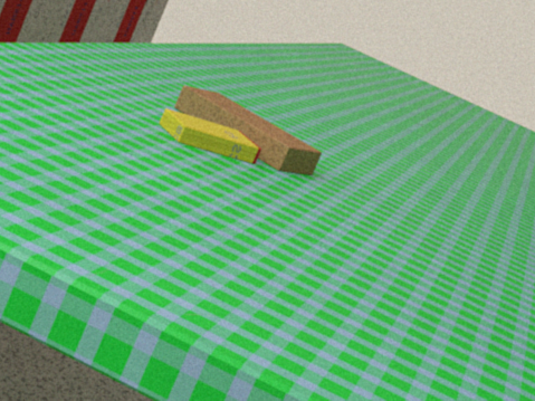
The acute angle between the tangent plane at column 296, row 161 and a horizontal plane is 90°.
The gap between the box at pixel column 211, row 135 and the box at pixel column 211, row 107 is 6 millimeters.
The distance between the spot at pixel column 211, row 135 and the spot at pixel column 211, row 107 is 80 millimeters.
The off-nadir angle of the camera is 77°.
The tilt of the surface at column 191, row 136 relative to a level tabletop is 90°.
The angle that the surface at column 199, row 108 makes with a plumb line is 0°.
